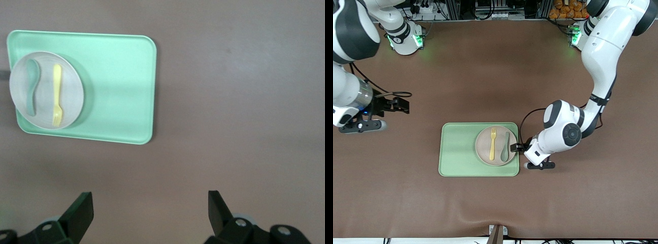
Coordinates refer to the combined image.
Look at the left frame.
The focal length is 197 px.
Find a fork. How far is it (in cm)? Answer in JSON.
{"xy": [56, 96], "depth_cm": 51.1}
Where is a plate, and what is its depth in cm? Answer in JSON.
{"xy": [71, 91], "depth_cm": 50.7}
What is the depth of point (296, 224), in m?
0.524
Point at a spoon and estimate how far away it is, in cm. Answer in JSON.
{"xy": [33, 86], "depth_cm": 49.7}
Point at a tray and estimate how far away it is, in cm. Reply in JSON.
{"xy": [121, 91], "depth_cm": 49.4}
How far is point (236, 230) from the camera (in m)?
0.097
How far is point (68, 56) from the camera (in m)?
0.489
